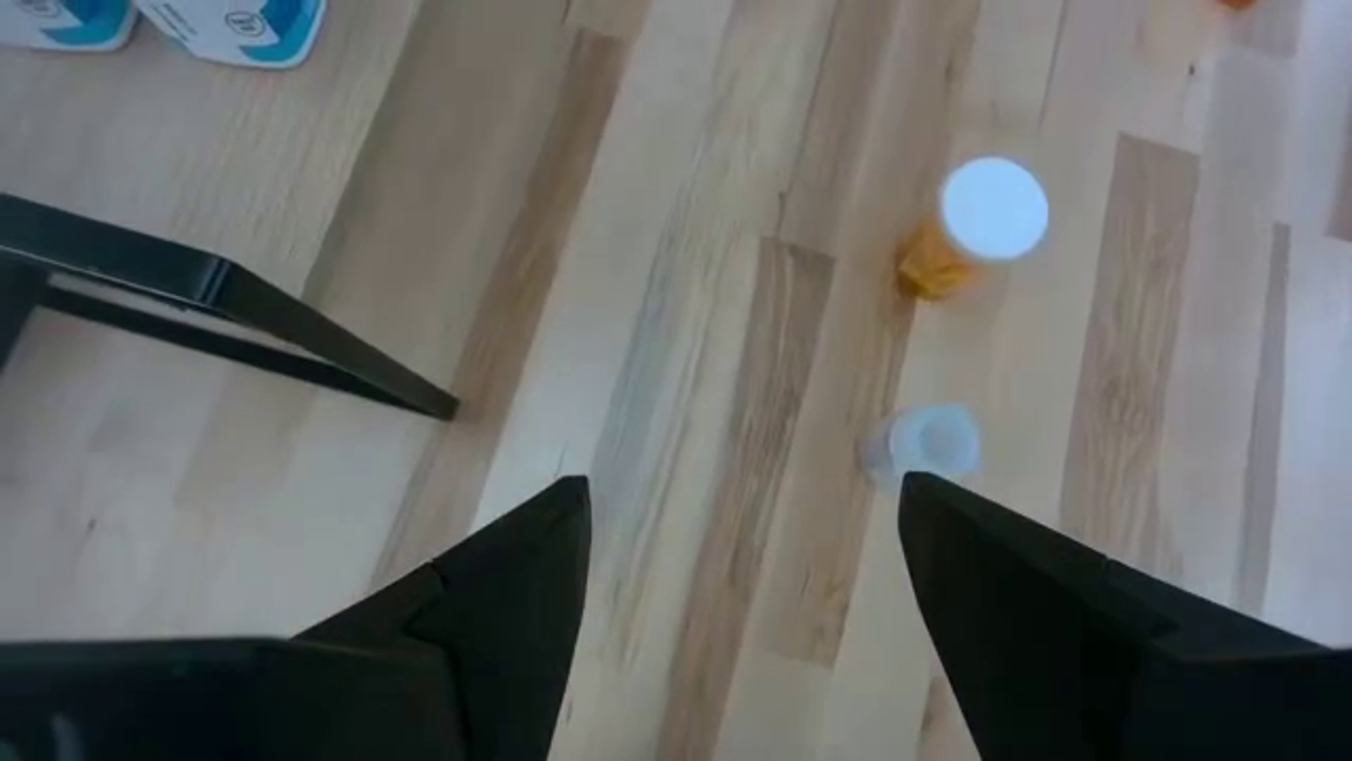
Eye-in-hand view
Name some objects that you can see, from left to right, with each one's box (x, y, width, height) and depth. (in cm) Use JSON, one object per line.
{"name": "black metal frame", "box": [0, 194, 458, 227], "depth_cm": 14.3}
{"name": "small translucent white cup", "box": [860, 404, 120, 86], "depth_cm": 27.0}
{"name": "orange pill bottle", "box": [896, 156, 154, 144], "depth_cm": 28.1}

